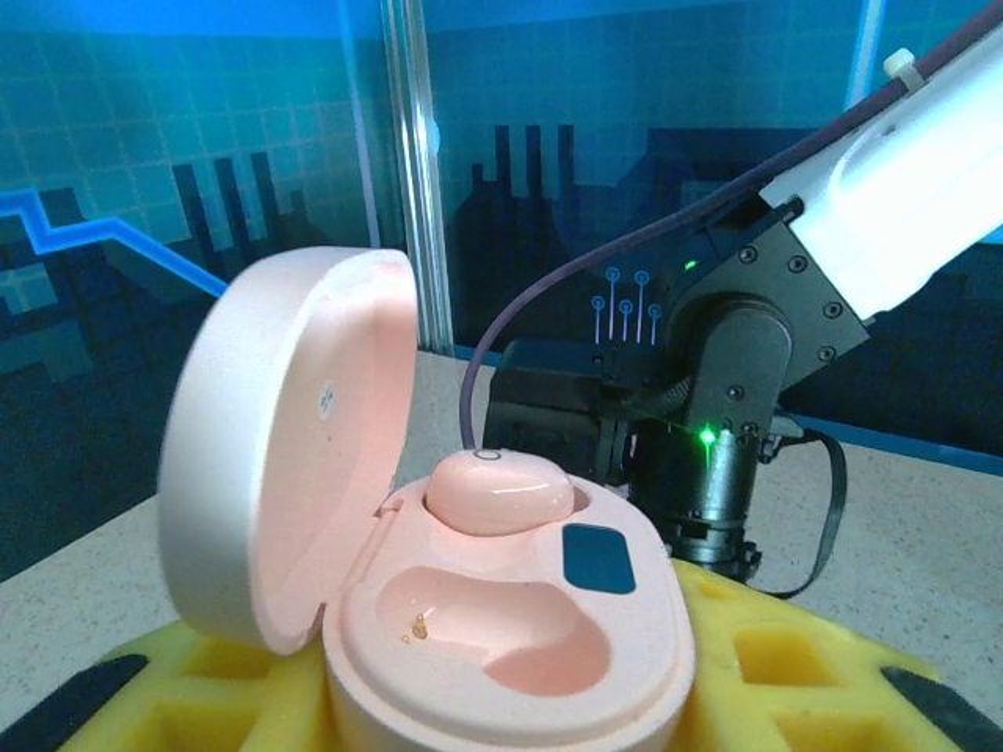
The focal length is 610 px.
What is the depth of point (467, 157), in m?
0.779
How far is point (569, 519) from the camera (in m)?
0.089
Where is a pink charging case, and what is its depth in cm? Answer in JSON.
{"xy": [541, 635], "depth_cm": 7.0}
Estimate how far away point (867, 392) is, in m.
0.631
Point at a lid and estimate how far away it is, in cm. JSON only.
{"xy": [235, 524], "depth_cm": 5.2}
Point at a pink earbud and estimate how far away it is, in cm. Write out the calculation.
Pixel: (486, 492)
Opposite edges: (427, 492), (574, 492)
Apparent span = 574 - 427 = 147 px
Real span ≈ 2.2 cm
Distance = focal length × real span / apparent span = 610 × 2.2 / 147 = 9.1 cm
